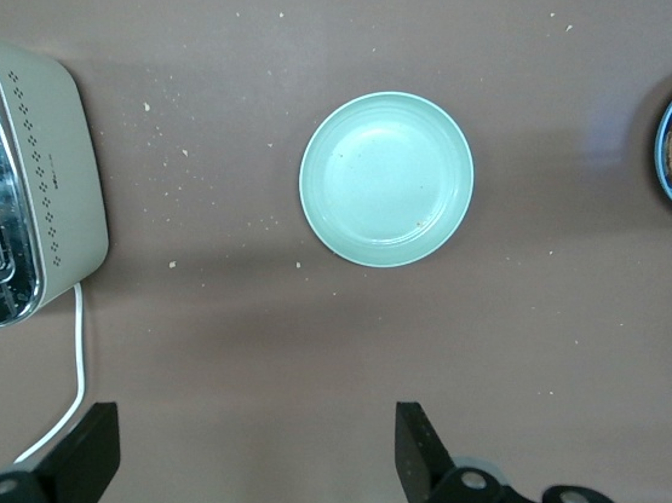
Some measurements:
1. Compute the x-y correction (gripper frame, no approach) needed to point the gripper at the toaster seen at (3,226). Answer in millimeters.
Go 215 millimeters left and 51 millimeters up.
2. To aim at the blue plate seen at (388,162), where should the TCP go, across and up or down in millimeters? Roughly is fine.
About 124 millimeters right and 112 millimeters up.
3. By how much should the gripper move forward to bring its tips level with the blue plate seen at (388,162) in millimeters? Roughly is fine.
388 millimeters along the approach axis.
